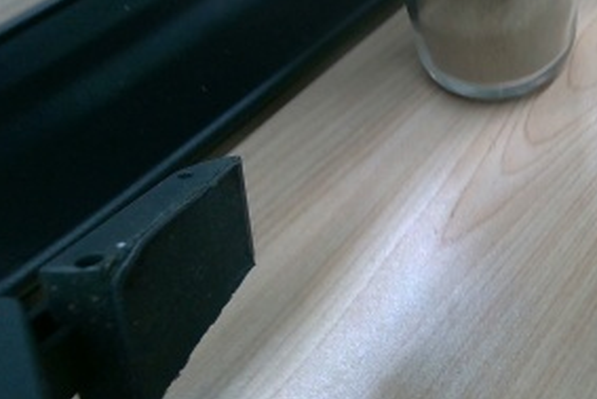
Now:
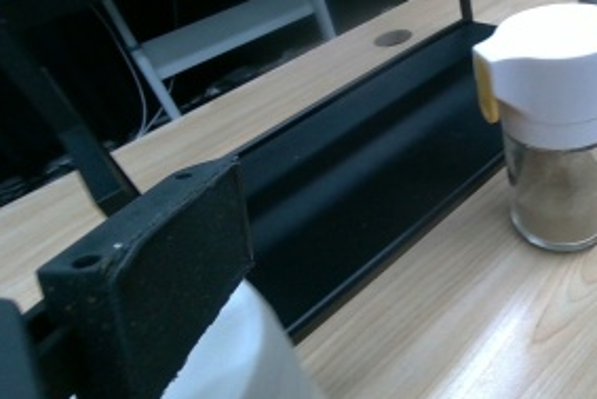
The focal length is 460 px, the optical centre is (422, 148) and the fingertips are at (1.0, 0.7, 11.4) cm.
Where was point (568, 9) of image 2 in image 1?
out of view
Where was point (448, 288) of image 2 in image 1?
[320, 168]
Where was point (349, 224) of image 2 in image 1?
[181, 89]
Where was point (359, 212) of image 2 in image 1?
[200, 70]
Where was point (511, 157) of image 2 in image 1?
out of view
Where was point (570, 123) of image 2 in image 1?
out of view
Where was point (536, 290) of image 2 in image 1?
[454, 160]
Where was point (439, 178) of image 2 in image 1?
[321, 14]
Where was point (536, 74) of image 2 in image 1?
out of view
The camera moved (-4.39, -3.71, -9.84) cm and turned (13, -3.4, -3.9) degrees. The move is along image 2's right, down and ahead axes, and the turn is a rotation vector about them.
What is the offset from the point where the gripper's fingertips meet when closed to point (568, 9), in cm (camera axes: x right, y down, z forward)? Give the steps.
In image 1: out of view, so can't triangulate
Depth ≈ 22.1 cm
Right of the camera = (x − centre x) × depth ÷ focal length = (568 − 422) × 22.1 ÷ 460 = 7.0 cm
Down from the camera = (y − centre y) × depth ÷ focal length = (9 − 148) × 22.1 ÷ 460 = -6.7 cm
From the fingertips = (right, down, depth) − fingertips = (7.0, -6.7, 22.1) − (1.0, 0.7, 11.4) = (6.0, -7.4, 10.7) cm
Would closing now pinch that exact spot? no
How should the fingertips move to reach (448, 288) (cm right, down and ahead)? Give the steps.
In image 1: (320, 168)
Lens distortion: small
With the camera's turn undone = (320, 168) rotated by (-13, 3.4, 3.9) degrees = (341, 268)
Parallax in x = 341 − 448 = -107 px
Pixels from centre = 341 − 422 = -81 px
Depth = (focal length × move right − pixels from centre × move ahead) ÷ parallax = (460 × (-4.39) − (-81) × (-9.84)) ÷ (-107) = (-2019.4 − 797.04) ÷ (-107) = -2816.44 ÷ (-107) = 26.3 cm
Right of the camera = (x − centre x) × depth ÷ focal length = (448 − 422) × 26.3 ÷ 460 = 1.5 cm
Down from the camera = (y − centre y) × depth ÷ focal length = (288 − 148) × 26.3 ÷ 460 = 8.0 cm
From the fingertips = (right, down, depth) − fingertips = (1.5, 8.0, 26.3) − (1.0, 0.7, 11.4) = (0.5, 7.3, 14.9) cm
Would closing now pinch that exact spot? no
